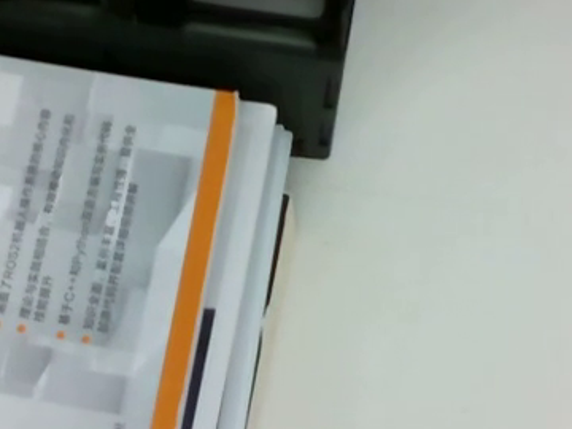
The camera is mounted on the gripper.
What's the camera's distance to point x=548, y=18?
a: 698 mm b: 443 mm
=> b
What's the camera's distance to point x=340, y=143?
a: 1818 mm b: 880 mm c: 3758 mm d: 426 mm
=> d
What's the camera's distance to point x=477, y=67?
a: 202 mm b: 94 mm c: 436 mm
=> c
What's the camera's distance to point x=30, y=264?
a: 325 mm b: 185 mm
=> a
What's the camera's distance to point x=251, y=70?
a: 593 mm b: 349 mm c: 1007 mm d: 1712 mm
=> b
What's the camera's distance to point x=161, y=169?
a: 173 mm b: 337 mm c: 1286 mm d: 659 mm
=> b
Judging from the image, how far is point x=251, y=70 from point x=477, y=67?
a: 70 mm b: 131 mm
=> b
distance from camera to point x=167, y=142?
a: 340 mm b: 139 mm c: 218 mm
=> a
